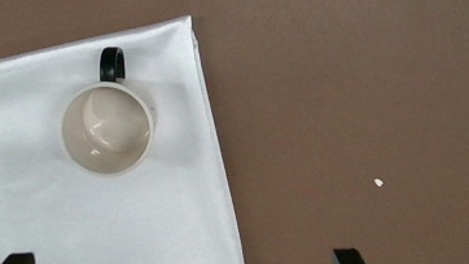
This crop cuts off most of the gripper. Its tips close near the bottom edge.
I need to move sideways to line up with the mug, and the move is 0.113 metres left.
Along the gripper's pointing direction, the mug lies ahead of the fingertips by 0.409 metres.
